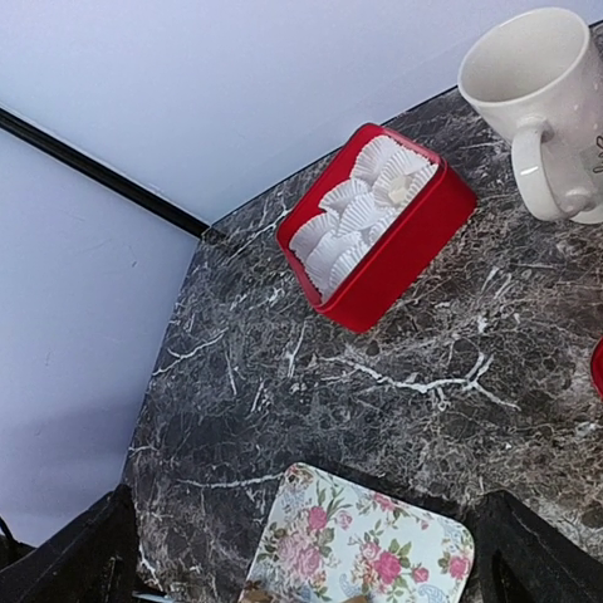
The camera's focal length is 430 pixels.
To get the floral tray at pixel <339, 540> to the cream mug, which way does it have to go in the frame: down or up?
up
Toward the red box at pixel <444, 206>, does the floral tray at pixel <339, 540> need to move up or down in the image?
up
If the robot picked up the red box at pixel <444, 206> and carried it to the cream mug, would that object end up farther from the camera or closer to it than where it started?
closer
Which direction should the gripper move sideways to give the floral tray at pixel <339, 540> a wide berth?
left
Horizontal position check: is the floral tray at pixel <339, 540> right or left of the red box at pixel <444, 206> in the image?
left
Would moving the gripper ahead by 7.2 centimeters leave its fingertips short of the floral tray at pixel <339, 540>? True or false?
true
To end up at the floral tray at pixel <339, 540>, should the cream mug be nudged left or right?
left
